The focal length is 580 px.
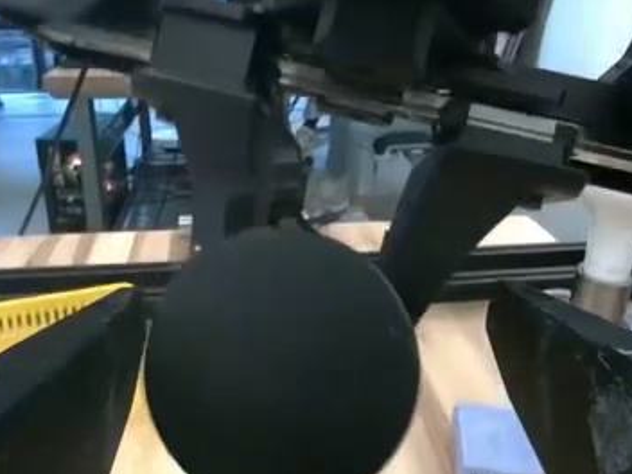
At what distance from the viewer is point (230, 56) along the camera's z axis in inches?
4.89

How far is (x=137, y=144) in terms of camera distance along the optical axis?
2.669 m

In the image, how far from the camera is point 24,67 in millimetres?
3963

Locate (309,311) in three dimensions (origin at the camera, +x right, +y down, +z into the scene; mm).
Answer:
(-1, 12, 97)

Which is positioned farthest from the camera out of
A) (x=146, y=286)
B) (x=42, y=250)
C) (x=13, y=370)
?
(x=42, y=250)

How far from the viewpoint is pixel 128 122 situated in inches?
95.58

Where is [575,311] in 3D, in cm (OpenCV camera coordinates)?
(4.1, 1.2, 9.5)

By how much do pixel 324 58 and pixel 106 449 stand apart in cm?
8.3

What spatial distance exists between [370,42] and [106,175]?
1.951m

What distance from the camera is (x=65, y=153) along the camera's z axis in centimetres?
212.2

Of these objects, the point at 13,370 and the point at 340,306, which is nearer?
the point at 13,370

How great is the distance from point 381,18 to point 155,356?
0.077m

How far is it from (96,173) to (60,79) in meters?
0.305

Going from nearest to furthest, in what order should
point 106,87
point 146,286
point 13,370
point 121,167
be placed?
point 13,370 → point 146,286 → point 106,87 → point 121,167

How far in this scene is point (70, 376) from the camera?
0.073m

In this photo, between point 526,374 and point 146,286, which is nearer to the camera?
point 526,374

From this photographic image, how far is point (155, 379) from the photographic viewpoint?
0.095m

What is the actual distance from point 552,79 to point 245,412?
0.099 m

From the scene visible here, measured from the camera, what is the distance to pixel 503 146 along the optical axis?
120 mm

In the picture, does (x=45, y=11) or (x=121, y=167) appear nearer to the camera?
(x=45, y=11)

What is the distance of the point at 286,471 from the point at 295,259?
1.32 inches

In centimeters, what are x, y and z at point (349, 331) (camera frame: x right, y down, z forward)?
(0.5, 1.5, 9.6)

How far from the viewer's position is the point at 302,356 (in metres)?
0.095
